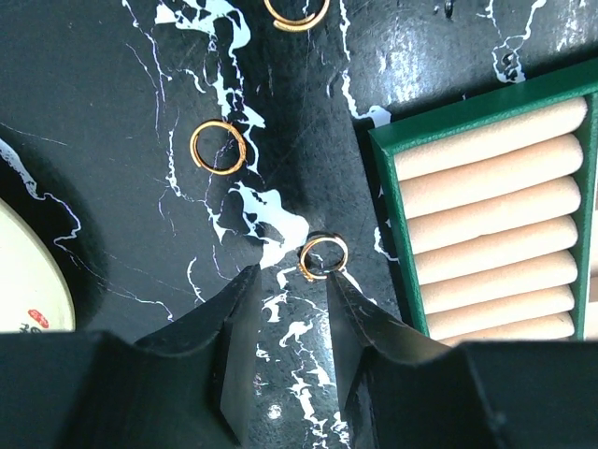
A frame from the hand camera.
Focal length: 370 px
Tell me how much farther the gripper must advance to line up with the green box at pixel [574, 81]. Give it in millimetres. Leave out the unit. 29
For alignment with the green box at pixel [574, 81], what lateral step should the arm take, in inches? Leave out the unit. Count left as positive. -3.5
